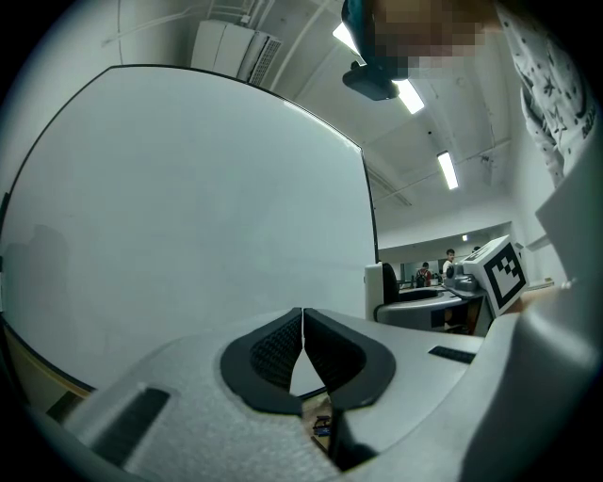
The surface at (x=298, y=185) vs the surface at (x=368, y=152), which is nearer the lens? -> surface at (x=298, y=185)
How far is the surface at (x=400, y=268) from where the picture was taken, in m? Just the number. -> 4.272
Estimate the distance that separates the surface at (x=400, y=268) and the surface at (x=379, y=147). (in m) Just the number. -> 3.933
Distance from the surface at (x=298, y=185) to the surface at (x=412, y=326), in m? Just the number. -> 0.348
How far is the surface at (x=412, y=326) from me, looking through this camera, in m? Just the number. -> 0.118
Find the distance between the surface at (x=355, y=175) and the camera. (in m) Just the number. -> 0.505
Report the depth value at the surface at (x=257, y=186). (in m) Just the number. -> 0.286
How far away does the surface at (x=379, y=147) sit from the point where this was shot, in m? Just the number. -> 2.287
